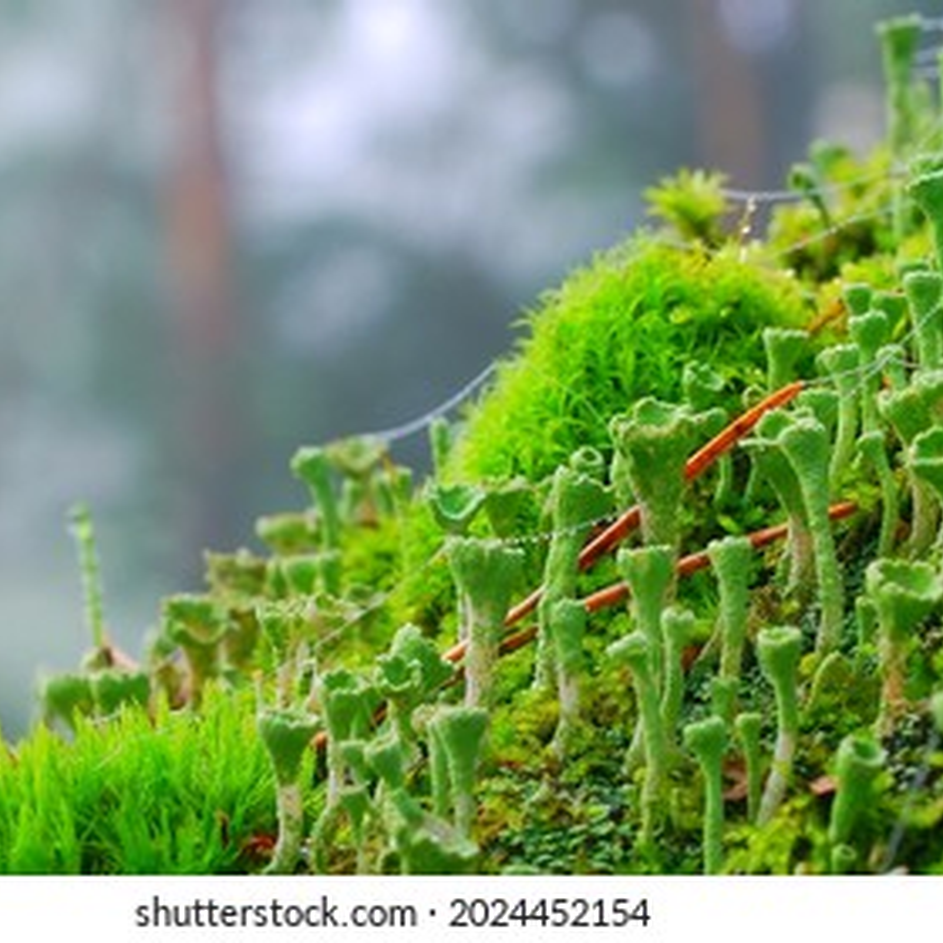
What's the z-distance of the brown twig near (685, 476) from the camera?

Approximately 26 cm.

